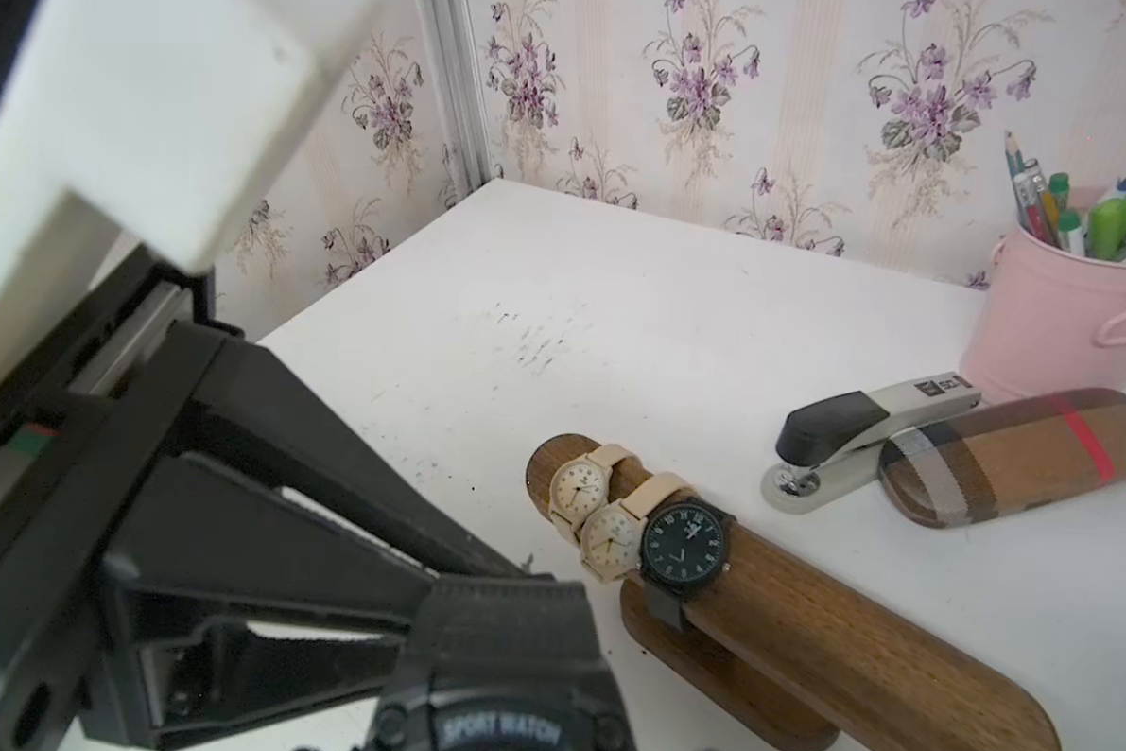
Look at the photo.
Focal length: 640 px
Grasp planning: width of the black-dial watch seen at (x=690, y=529)?
0.040 metres.
Please tell me the depth of the wooden stand seen at (x=797, y=654) as seen from the camera.
0.273 metres.
What depth would a depth sensor at the camera report for the black-dial watch seen at (x=690, y=529)?
0.311 metres.
